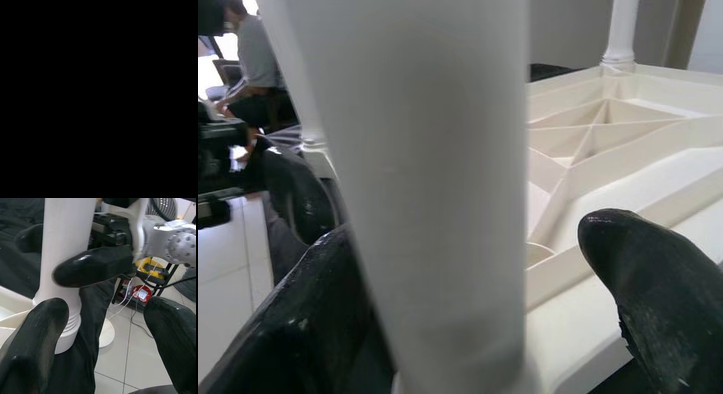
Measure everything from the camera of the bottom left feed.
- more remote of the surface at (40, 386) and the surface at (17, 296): surface at (17, 296)
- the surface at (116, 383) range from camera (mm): 976
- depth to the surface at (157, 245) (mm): 220
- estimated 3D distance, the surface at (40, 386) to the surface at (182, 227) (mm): 231
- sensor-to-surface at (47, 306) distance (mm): 82
